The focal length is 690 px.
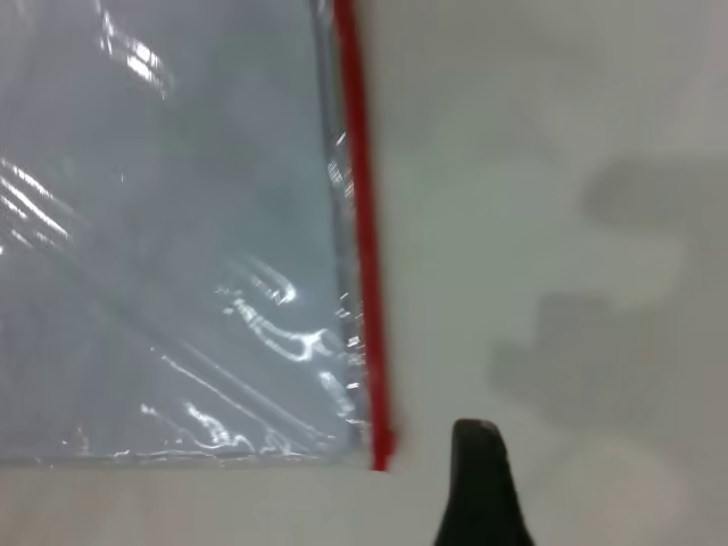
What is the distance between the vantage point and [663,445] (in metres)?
0.30

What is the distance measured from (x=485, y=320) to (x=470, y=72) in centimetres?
10.8

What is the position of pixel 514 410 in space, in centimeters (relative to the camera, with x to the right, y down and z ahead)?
(7.1, 5.9, 31.3)

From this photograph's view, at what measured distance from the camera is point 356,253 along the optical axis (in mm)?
320

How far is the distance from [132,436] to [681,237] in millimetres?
276

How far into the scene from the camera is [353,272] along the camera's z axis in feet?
1.05

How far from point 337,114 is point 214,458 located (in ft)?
0.59

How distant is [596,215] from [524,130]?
1.86 inches

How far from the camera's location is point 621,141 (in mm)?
288

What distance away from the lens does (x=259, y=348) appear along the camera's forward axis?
0.34 metres

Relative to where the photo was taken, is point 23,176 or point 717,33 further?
point 23,176

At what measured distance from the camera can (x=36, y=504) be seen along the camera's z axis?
1.230 feet

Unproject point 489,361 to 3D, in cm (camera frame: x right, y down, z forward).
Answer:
(6.0, 3.7, 31.3)

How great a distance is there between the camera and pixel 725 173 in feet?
0.92

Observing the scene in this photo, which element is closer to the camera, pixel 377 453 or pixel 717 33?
pixel 717 33

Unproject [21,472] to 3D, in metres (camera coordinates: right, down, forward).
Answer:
(-0.181, 0.104, 0.375)

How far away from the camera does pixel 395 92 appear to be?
30.7cm

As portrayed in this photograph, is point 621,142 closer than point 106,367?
Yes

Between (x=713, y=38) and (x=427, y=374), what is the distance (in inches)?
7.17

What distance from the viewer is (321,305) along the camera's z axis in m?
0.33

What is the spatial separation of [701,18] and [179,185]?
0.24 meters
